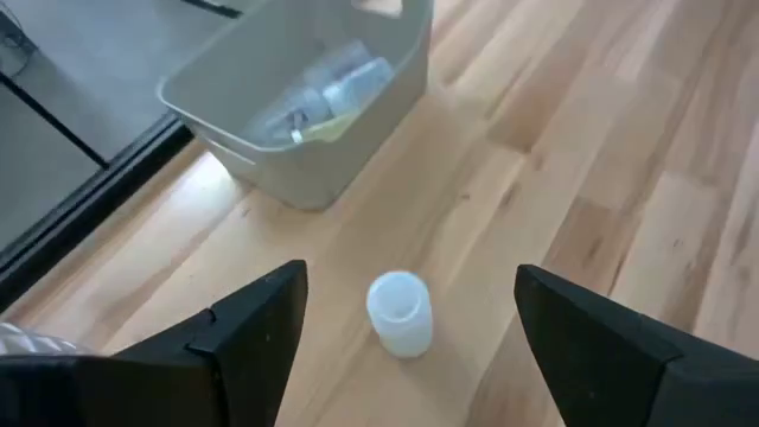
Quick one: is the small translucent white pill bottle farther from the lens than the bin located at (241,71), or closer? Closer.
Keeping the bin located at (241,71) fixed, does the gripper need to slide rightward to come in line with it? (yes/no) No.
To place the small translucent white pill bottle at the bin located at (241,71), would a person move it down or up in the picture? Up.
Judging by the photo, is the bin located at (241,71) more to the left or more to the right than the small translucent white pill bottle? Left.
